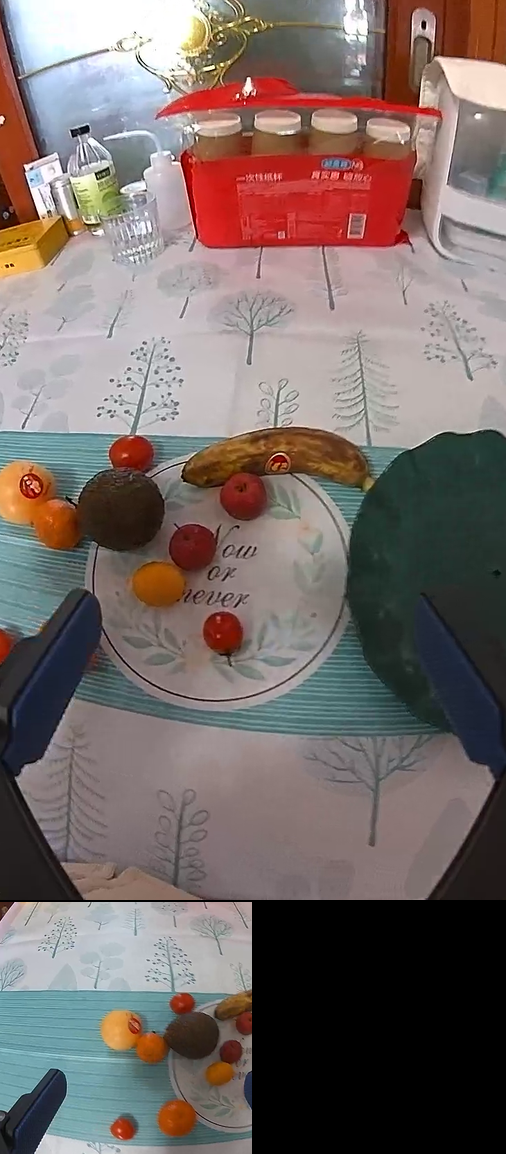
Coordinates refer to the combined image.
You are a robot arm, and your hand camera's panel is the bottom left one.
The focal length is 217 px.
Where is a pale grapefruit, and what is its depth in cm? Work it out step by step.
Location: (121, 1029)
Endpoints: (100, 1030), (142, 1030)
Apparent size = 142 - 100 = 42 px
True size ~ 5.5 cm
Distance from the camera = focal length * true size / apparent size = 217 * 5.5 / 42 = 28.4 cm
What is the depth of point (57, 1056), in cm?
29.3
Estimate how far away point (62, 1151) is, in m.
0.227
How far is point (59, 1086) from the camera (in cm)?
10.2
